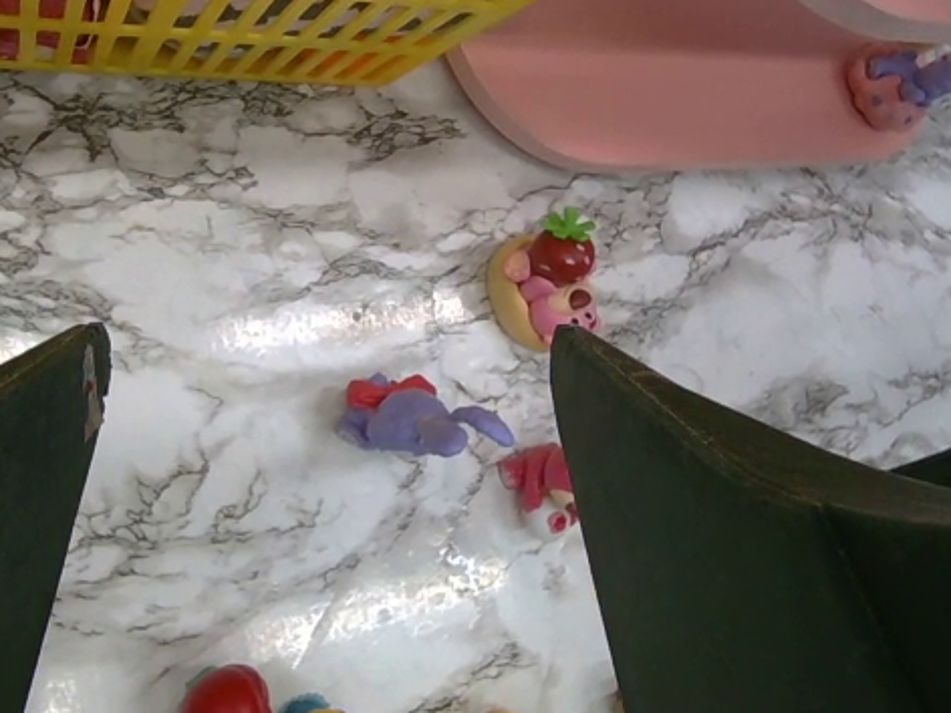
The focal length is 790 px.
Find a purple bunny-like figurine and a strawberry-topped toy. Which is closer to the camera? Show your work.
Purple bunny-like figurine: at (391, 415), depth ≈ 33.0 cm
Strawberry-topped toy: at (540, 291), depth ≈ 39.0 cm
Depths: 33.0 < 39.0
Closer to the camera: purple bunny-like figurine
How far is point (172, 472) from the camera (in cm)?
33.6
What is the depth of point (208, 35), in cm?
31.2
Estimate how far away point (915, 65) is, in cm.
50.1
